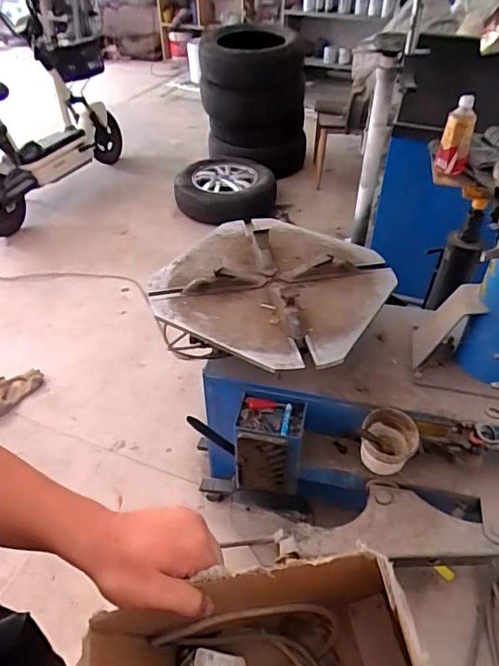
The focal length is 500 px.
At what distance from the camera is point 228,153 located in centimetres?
259.6

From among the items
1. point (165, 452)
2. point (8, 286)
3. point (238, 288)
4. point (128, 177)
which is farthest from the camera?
point (128, 177)

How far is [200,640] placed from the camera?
52.0 centimetres

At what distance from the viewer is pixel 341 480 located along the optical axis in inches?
47.20

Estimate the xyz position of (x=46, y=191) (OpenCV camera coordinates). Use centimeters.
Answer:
(-93.2, -65.1, 229.7)

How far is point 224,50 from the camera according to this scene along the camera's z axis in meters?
2.09

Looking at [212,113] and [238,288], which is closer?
[238,288]

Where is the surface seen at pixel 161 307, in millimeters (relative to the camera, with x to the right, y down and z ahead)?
(-197, -56, 1113)

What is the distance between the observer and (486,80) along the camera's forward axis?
42.52 inches

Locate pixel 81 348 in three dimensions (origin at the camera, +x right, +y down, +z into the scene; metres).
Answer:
(-0.628, 0.058, 1.870)

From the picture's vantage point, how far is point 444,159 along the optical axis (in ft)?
4.11

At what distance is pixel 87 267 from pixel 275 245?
1.17m

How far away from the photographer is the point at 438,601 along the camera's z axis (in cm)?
129.2

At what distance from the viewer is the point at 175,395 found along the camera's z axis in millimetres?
1735

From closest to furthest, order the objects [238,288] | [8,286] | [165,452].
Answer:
[238,288]
[165,452]
[8,286]

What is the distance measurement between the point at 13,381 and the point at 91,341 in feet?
1.03

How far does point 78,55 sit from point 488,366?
2417 millimetres

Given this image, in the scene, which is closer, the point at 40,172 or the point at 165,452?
the point at 165,452

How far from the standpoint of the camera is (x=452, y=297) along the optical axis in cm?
120.6

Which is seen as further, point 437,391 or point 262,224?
point 262,224

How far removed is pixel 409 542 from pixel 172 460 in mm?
758

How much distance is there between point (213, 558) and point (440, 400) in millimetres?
865

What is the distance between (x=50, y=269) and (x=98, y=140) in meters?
0.81
